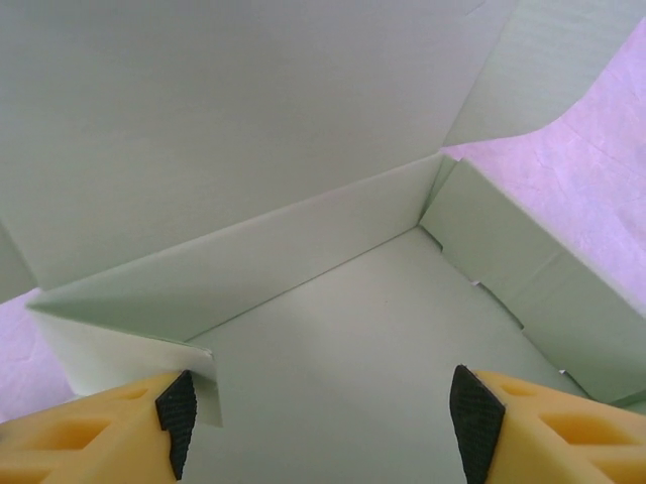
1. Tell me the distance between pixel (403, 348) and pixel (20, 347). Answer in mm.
approx. 138 millimeters
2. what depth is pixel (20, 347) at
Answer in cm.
approx. 12.8 centimeters
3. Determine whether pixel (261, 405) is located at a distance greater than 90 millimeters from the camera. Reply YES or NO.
YES
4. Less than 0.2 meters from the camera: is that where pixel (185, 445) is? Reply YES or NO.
YES
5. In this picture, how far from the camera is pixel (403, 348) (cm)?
approx. 16.5 centimeters
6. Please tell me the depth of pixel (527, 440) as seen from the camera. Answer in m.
approx. 0.062 meters
